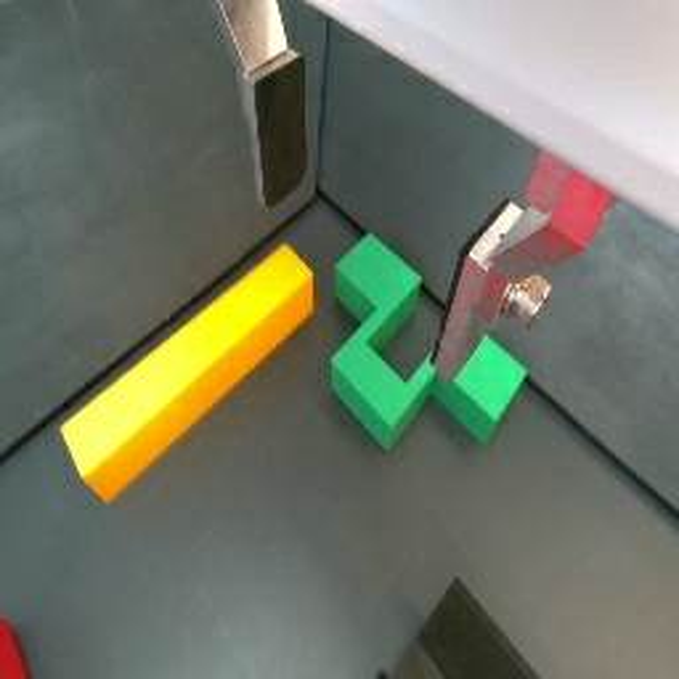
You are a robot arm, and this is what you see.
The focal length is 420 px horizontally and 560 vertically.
what depth is the dark floor at pixel [245, 489] at
Give it in mm. -> The dark floor at pixel [245, 489] is at a depth of 300 millimetres.
is the spot at [367, 221] nearer to camera compared to the spot at [412, 420] -> No
Which is nearer to the camera, would you say: the spot at [375, 377] or the spot at [438, 144]? -> Between the spot at [375, 377] and the spot at [438, 144], the one closer to the camera is the spot at [375, 377].
Estimate the distance from the camera to the spot at [287, 576]. Give it in mm. -> In this image, the depth of the spot at [287, 576] is roughly 273 millimetres.
Does the green notched block at pixel [383, 385] sit beyond the 600 millimetres mark from the camera? -> No
